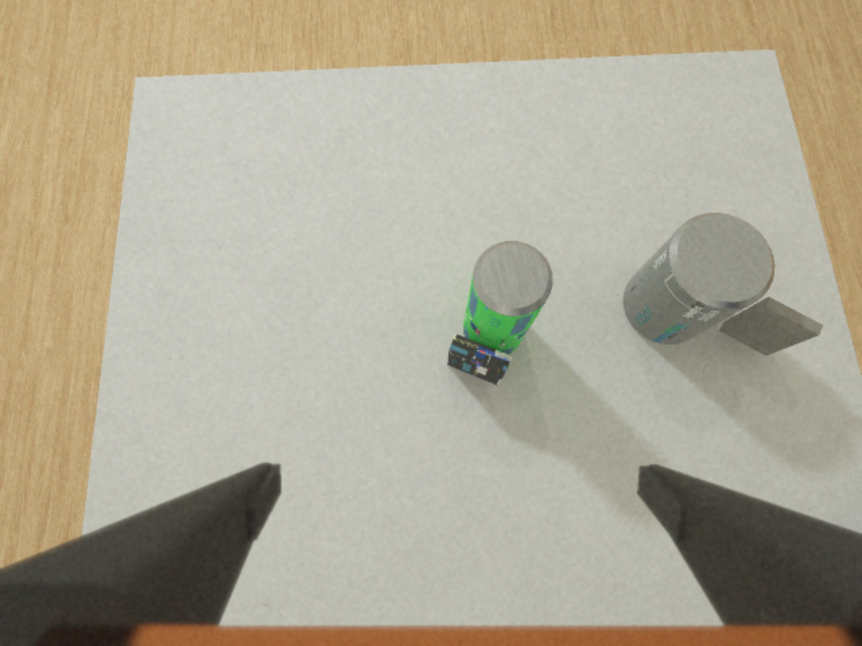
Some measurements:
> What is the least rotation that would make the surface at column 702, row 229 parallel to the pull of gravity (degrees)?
90 deg
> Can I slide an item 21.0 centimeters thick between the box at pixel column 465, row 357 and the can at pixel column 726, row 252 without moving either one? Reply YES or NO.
NO
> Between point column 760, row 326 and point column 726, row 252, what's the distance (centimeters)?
9.5 centimeters
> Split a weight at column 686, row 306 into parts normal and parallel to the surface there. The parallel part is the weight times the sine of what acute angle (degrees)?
90 deg
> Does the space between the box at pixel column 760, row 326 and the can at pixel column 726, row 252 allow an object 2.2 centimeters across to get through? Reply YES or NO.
NO
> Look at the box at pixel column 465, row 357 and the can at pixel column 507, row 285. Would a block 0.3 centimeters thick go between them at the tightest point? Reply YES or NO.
YES
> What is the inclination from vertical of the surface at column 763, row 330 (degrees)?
0 deg
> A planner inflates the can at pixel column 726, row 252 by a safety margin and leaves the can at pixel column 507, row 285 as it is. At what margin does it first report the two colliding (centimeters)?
9.0 centimeters
